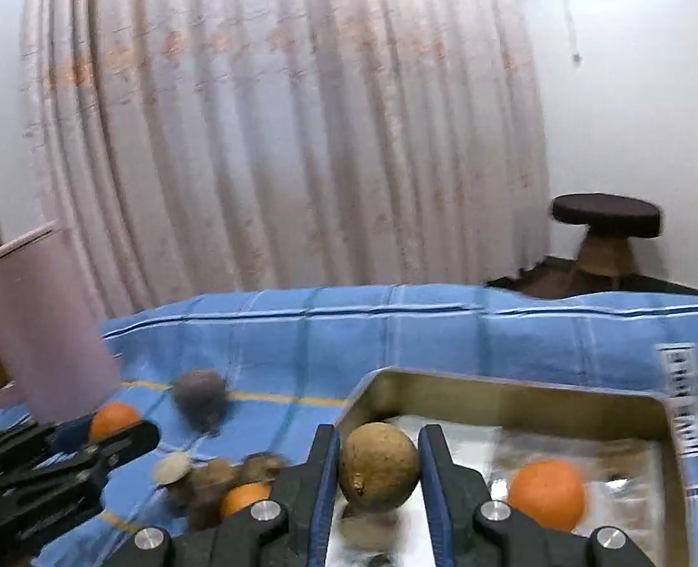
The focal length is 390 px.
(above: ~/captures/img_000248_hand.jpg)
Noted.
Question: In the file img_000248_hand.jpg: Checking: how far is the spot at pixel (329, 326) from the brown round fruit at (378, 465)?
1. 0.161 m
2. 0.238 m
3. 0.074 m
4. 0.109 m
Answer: 2. 0.238 m

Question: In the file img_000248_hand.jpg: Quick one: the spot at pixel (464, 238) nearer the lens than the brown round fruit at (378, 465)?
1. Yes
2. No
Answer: 2. No

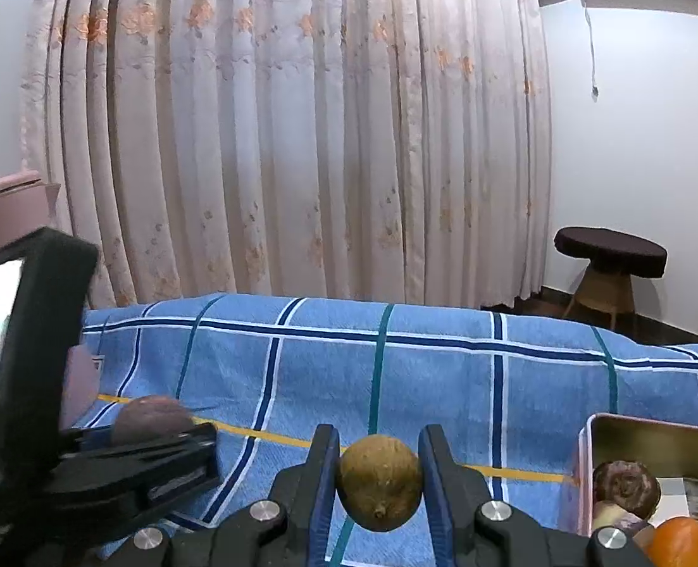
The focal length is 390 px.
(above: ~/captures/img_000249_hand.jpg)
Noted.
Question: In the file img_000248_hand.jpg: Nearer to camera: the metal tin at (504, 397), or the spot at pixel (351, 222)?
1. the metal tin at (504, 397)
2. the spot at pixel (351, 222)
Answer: 1. the metal tin at (504, 397)

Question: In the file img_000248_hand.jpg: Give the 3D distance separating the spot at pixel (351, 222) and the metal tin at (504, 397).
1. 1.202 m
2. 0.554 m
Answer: 1. 1.202 m

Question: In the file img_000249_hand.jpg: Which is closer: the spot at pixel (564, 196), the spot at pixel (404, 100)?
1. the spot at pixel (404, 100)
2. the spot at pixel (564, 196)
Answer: 1. the spot at pixel (404, 100)

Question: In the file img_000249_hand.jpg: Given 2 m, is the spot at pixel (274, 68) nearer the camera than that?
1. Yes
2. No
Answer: 1. Yes

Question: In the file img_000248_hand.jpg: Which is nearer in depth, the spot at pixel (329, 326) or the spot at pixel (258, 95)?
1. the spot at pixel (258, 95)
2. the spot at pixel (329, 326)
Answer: 2. the spot at pixel (329, 326)

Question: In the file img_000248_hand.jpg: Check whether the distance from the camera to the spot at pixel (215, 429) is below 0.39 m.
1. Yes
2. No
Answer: 1. Yes

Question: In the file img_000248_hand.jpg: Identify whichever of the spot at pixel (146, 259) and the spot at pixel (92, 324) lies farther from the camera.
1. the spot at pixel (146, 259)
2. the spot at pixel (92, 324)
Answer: 1. the spot at pixel (146, 259)

